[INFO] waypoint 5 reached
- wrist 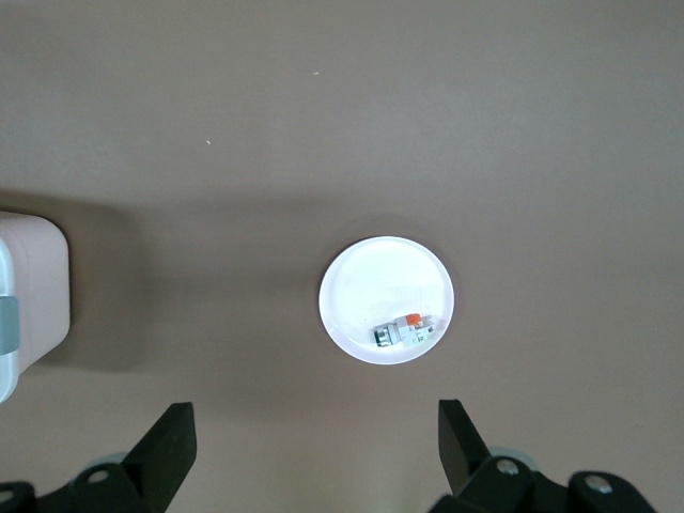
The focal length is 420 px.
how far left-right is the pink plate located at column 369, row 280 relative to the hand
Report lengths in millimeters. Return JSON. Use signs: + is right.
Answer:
{"right_mm": 49}
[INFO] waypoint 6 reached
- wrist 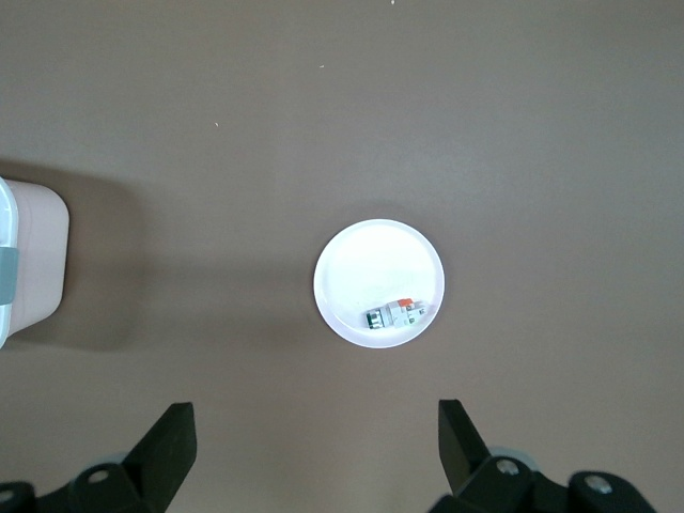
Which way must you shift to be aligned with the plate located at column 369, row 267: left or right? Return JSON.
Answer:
{"result": "right"}
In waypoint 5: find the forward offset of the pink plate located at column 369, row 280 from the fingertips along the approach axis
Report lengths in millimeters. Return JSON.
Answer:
{"result_mm": 414}
